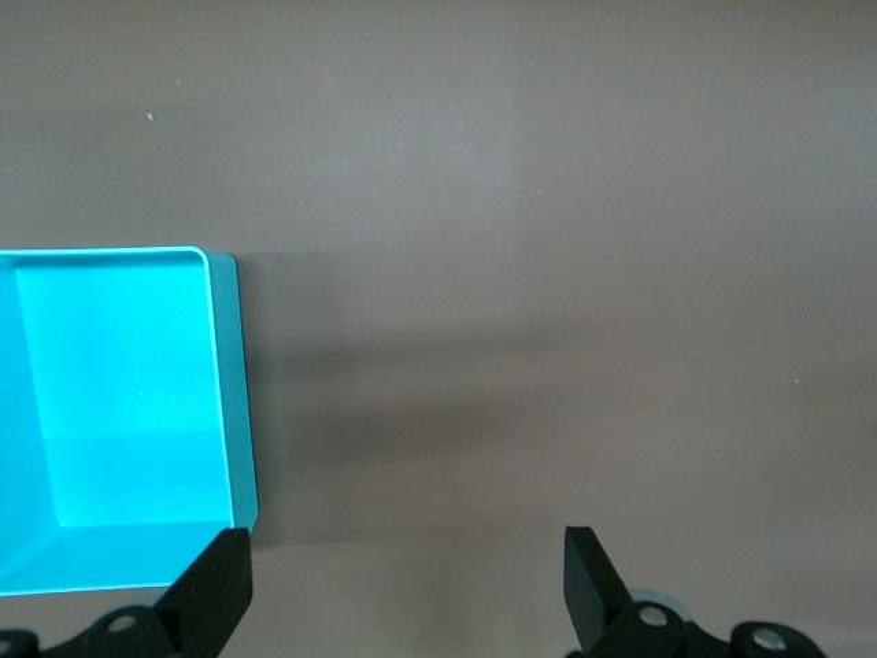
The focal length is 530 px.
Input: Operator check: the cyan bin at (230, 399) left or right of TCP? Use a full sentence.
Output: Measured against the claw, the cyan bin at (230, 399) lies left.
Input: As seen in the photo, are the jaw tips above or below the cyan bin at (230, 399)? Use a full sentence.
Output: The jaw tips appear below the cyan bin at (230, 399) in the photo.
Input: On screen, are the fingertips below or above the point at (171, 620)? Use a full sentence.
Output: The fingertips appear above the point at (171, 620) in the photo.
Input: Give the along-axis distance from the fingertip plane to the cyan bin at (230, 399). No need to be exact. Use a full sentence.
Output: The forward distance from the fingertips along the gripper's axis to the cyan bin at (230, 399) is 0.34 m.
